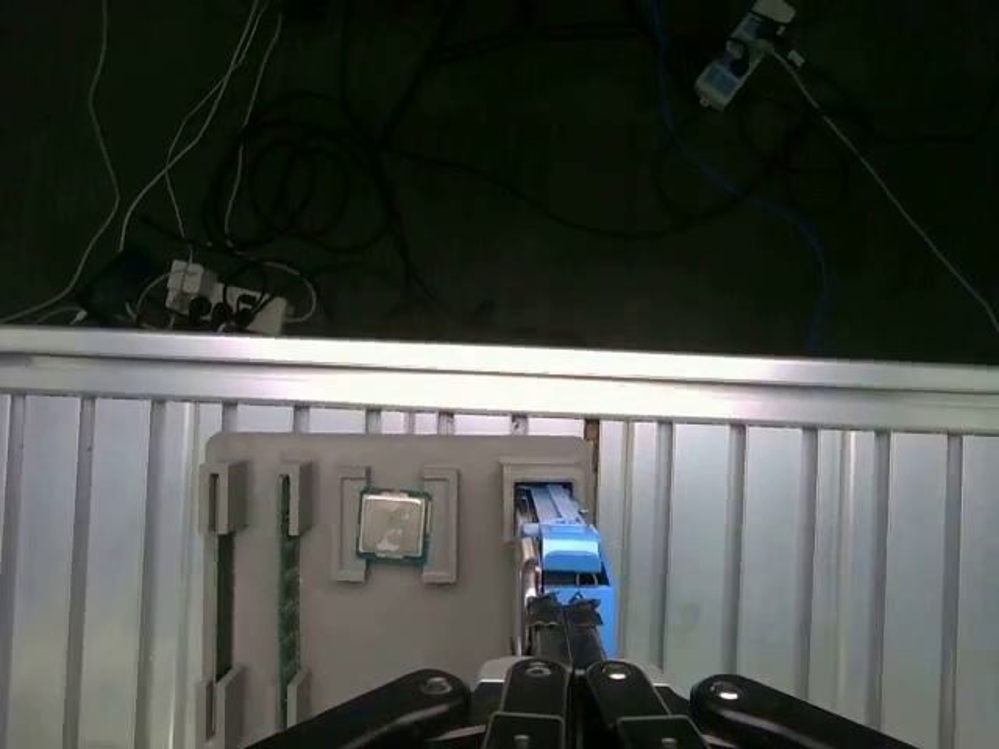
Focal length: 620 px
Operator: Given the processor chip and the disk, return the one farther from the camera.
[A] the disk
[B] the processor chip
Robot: B
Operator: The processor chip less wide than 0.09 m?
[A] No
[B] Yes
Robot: B
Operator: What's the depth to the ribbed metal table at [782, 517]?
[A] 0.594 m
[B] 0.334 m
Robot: B
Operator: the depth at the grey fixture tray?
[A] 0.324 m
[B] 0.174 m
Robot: A
